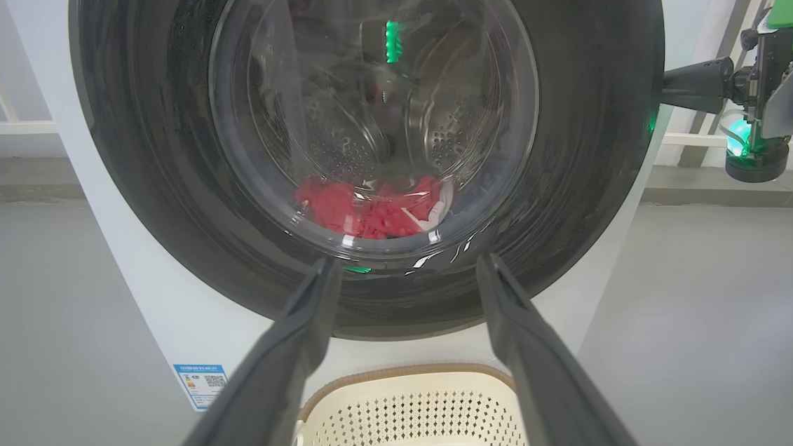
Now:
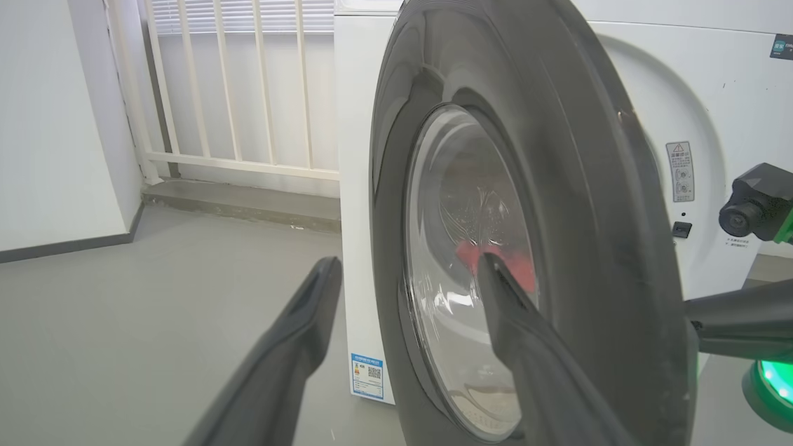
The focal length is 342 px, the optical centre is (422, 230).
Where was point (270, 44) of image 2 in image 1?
out of view
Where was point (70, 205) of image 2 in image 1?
out of view
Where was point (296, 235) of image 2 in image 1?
hidden
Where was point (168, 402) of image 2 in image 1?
out of view
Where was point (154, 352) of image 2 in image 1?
out of view
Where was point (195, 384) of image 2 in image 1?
out of view
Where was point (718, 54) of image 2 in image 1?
out of view
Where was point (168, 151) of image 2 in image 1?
out of view
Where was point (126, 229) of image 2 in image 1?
out of view
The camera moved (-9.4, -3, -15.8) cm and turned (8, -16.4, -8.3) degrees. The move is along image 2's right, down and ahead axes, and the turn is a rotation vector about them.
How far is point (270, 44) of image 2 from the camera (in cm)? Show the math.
Match in image 1: out of view, so can't triangulate
Depth by eye ≈ 134.4 cm
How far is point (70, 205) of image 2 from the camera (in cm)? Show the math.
Match in image 1: out of view, so can't triangulate
Depth by eye ≈ 127.1 cm
